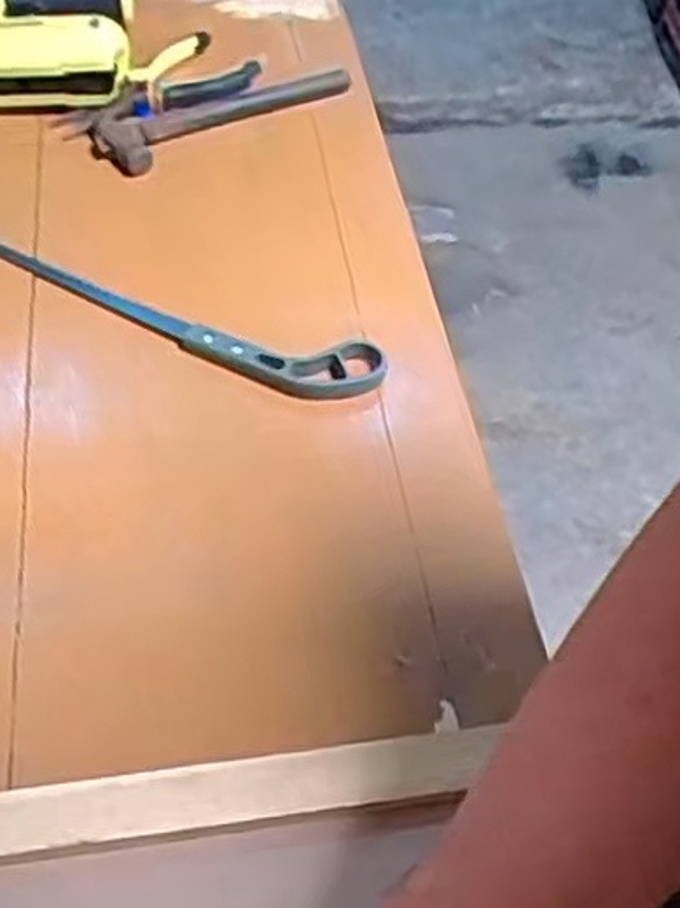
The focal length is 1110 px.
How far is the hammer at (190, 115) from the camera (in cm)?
80.8
